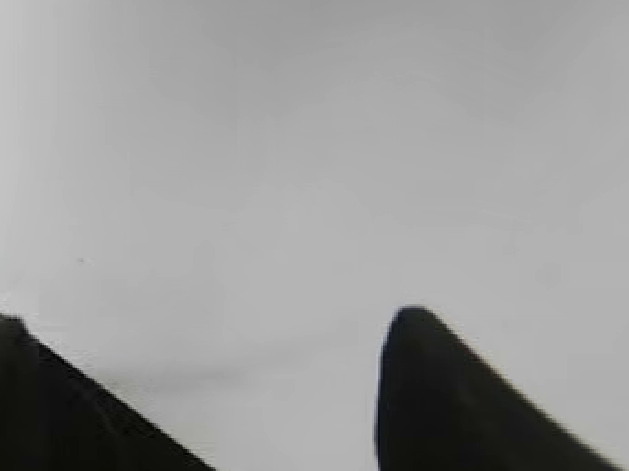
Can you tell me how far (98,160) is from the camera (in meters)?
0.28

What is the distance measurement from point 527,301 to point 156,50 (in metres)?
0.13

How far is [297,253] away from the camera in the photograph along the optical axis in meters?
0.26

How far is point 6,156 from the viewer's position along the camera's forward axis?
0.954ft

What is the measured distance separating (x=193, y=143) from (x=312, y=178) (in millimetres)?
39

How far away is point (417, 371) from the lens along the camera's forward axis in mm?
103

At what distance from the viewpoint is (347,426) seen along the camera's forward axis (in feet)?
0.85

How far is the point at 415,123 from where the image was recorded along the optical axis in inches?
9.71

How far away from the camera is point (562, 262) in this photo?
0.24 meters

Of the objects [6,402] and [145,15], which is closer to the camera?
[6,402]

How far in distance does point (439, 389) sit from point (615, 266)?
15.0 cm

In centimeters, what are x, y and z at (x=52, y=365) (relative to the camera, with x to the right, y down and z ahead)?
(-8.6, 4.3, 29.0)

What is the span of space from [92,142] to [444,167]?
111mm

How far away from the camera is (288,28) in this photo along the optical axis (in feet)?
0.84

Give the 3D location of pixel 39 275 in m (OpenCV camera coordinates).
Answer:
(-0.090, 0.013, 0.289)

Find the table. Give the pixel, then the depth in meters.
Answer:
(206,325), 0.270 meters

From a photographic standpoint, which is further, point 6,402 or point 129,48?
point 129,48
